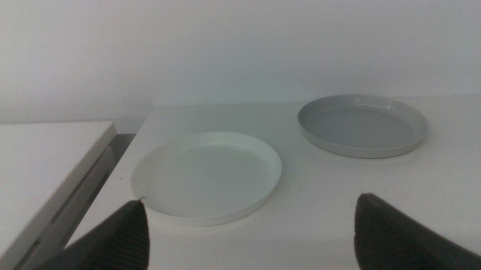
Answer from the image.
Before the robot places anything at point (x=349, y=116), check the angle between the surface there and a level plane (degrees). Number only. 1
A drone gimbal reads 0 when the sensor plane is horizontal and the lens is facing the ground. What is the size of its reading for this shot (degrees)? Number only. 61
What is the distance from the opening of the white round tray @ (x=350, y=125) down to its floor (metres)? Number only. 0.016
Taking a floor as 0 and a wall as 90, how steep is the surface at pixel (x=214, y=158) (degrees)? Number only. 1
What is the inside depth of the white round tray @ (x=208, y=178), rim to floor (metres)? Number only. 0.016
